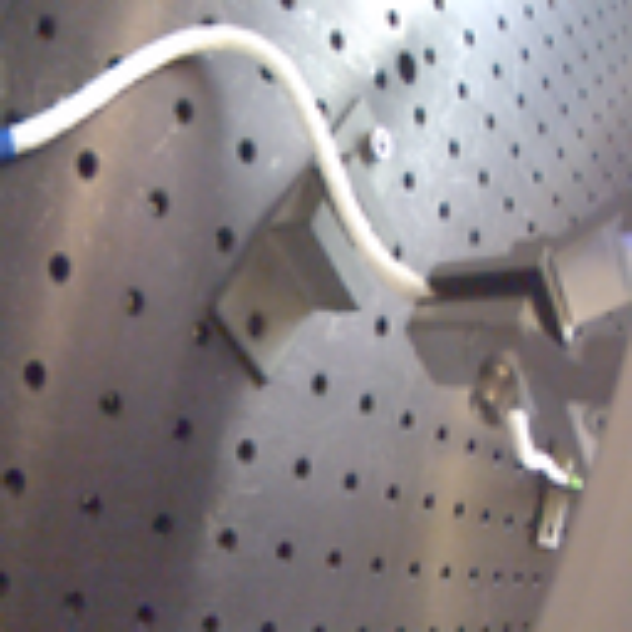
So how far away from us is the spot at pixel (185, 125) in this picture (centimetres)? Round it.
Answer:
About 16 cm.
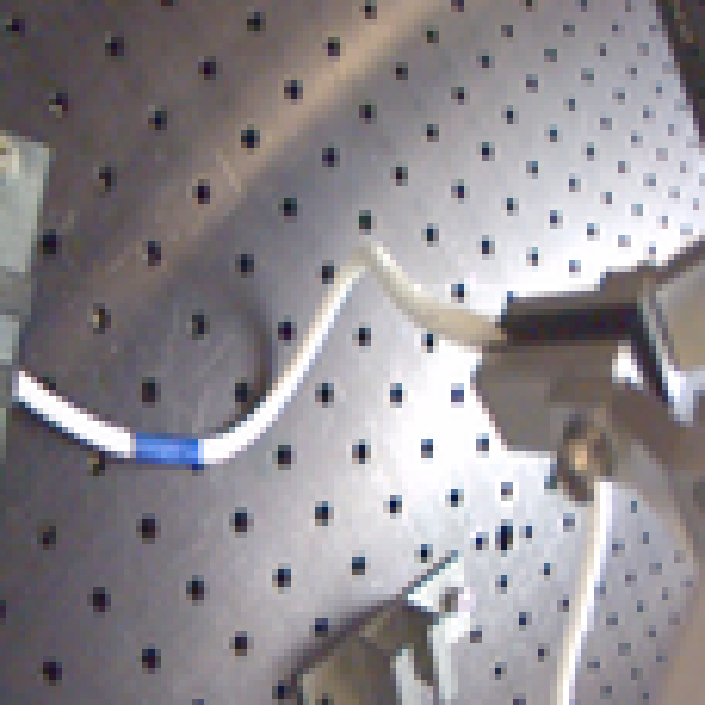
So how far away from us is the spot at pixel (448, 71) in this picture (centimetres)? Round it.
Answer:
About 28 cm.
